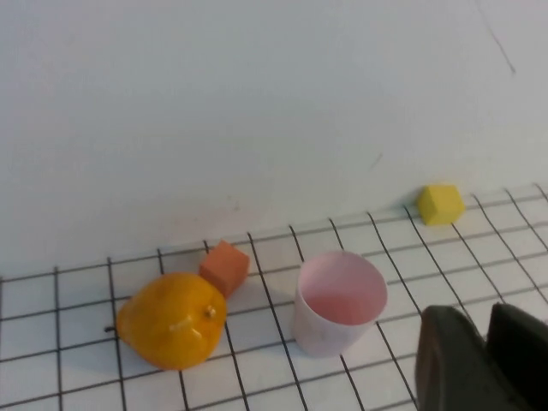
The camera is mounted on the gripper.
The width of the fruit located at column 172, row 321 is 8.3 cm.
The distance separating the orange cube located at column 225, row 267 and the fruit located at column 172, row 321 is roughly 9.3 cm.
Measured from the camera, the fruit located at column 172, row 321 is 42.5 cm away.
